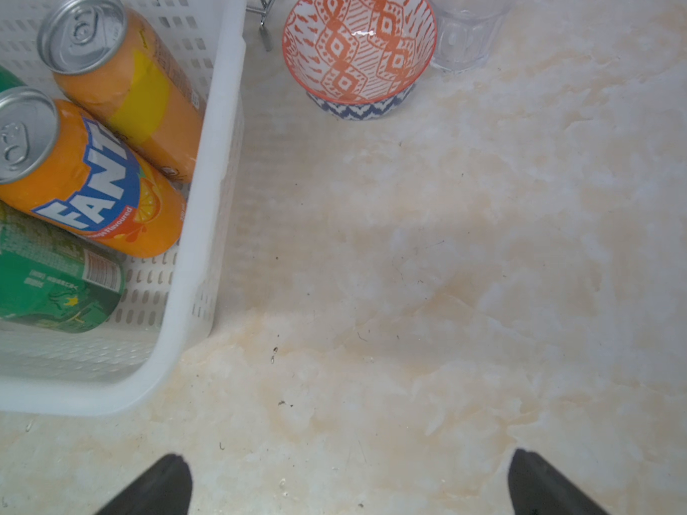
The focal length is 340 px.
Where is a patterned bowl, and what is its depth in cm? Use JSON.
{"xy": [362, 27], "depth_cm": 29.2}
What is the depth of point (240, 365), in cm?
25.4
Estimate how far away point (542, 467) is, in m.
0.083
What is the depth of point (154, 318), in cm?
26.3
